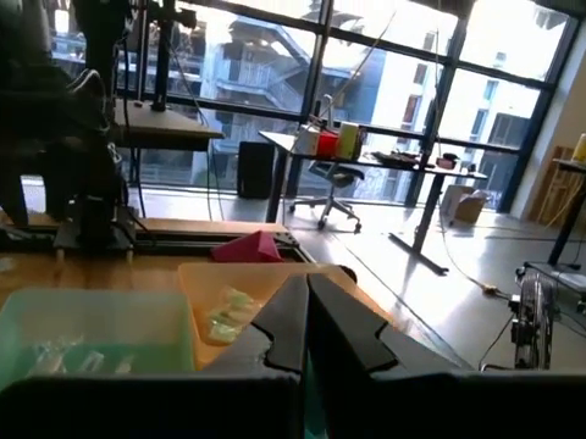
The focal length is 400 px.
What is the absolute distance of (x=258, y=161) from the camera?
11.399 ft

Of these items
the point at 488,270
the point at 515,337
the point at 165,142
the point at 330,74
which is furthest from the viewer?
the point at 330,74

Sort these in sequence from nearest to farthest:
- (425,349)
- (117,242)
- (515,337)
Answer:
(425,349)
(117,242)
(515,337)

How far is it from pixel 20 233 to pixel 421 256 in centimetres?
309.6

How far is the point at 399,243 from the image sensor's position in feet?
11.554

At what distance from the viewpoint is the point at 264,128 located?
363.6 centimetres

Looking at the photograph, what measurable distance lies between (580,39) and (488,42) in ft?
3.394

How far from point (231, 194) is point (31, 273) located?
3171 mm

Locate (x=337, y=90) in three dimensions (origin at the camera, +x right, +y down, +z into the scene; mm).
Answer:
(416, -1219, 3763)

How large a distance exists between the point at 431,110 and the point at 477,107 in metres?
0.625

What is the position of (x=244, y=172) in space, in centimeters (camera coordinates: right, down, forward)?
(-43.0, -41.5, 348.1)

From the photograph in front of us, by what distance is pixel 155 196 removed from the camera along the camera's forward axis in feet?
10.837

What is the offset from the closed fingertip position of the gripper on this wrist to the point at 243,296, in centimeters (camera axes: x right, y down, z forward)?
(-7.3, 8.8, 42.9)

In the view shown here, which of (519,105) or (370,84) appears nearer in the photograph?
(370,84)

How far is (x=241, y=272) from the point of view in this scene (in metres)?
0.575

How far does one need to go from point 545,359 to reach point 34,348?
1.849 m

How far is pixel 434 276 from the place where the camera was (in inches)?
118.35

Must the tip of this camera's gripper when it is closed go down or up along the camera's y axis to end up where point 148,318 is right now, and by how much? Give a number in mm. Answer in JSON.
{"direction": "down", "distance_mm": 94}

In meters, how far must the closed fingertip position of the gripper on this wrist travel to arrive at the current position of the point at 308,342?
0.026

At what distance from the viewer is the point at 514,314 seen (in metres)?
1.765

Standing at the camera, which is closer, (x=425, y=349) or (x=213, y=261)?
(x=425, y=349)

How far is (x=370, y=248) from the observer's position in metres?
3.330

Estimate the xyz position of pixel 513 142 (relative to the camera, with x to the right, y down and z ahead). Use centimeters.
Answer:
(258.1, -91.1, 474.4)

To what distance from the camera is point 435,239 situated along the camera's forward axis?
148.17 inches

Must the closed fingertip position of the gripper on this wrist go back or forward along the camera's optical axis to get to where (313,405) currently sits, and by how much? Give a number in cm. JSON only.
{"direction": "forward", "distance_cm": 30.3}

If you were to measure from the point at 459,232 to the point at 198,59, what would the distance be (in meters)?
3.076

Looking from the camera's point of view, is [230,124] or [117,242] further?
[230,124]
